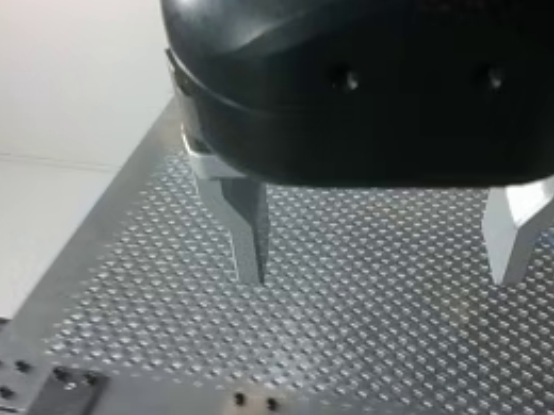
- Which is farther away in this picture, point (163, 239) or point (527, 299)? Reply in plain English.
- Of point (163, 239) and point (527, 299), the camera is farther from point (163, 239).
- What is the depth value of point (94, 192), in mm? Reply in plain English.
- From the lens, point (94, 192) is about 2022 mm away.
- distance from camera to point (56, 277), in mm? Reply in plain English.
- Looking through the camera, point (56, 277) is about 723 mm away.
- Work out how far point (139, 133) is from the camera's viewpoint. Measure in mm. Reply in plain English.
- From the viewpoint of this photo, point (139, 133) is 1969 mm away.
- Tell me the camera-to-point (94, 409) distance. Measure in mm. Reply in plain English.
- The distance from the camera to point (94, 409) is 589 mm.
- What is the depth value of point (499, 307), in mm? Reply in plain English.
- In this image, the depth of point (499, 307) is roughly 659 mm.
